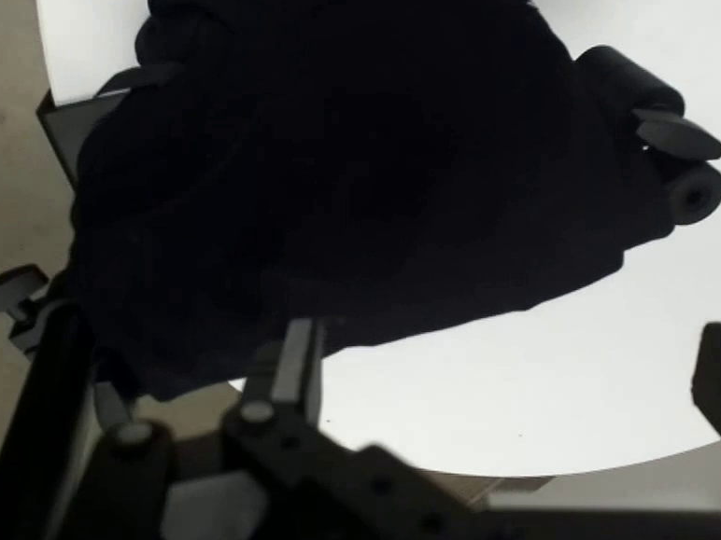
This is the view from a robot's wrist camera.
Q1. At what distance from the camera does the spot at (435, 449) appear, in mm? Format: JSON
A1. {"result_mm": 688}

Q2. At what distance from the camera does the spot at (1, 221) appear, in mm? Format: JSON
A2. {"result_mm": 1260}

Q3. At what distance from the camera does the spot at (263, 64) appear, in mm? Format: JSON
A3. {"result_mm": 300}

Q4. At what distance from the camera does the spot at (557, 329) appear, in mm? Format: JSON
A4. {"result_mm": 607}

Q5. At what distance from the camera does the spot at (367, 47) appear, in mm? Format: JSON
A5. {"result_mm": 291}

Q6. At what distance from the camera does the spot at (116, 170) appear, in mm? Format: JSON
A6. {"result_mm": 287}

